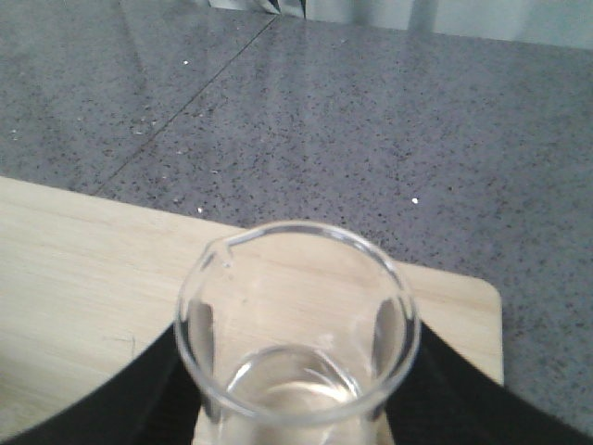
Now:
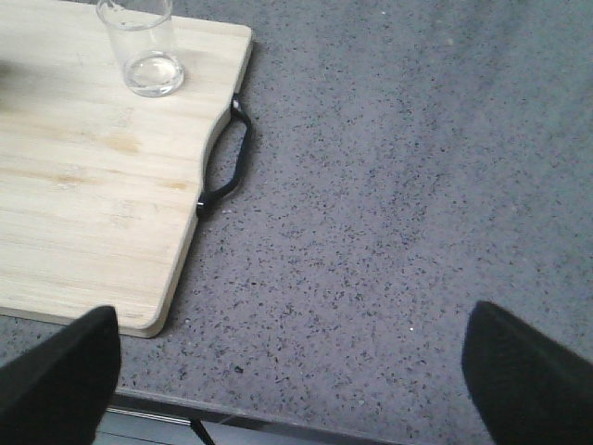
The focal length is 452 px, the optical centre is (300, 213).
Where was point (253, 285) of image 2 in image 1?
out of view
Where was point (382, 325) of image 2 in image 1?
out of view
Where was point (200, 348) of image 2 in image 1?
out of view
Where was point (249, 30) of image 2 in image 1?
[496, 291]
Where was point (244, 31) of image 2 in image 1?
[483, 290]
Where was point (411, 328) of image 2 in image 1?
out of view
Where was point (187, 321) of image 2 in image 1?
out of view
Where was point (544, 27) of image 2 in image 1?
out of view
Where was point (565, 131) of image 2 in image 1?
out of view
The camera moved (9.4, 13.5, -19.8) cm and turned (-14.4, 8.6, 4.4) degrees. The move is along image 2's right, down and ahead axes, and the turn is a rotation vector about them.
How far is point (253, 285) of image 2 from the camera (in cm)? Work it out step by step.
In image 1: out of view, so can't triangulate
Depth by eye ≈ 27.6 cm
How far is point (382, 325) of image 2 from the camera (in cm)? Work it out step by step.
In image 1: out of view, so can't triangulate
Depth by eye ≈ 26.7 cm
